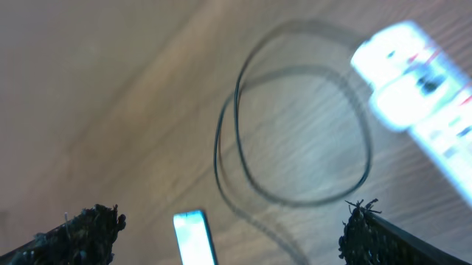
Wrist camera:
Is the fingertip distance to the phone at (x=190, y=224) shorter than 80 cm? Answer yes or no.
Yes
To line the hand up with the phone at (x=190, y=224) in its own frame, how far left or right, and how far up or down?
Left by 7.9 cm, down by 25.8 cm
